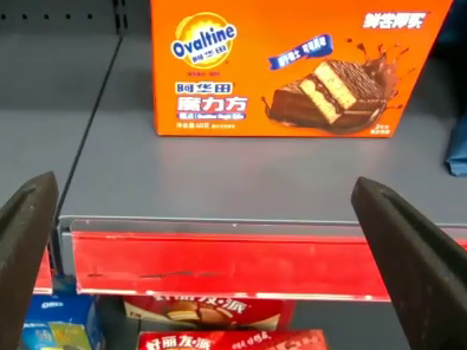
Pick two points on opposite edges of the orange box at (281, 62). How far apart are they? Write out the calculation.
Actual span ≈ 17.7 cm
Endpoints: (153, 62), (425, 62)
Apparent span = 425 - 153 = 272 px
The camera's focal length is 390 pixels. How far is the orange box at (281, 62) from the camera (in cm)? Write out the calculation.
Depth = focal length · actual span / apparent span = 390 · 17.7 / 272 = 25.4 cm
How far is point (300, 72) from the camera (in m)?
0.257
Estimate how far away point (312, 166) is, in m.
0.268
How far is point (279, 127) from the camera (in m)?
0.284
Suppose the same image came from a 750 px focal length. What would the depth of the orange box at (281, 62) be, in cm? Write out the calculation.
Depth = focal length · actual span / apparent span = 750 · 17.7 / 272 = 48.8 cm
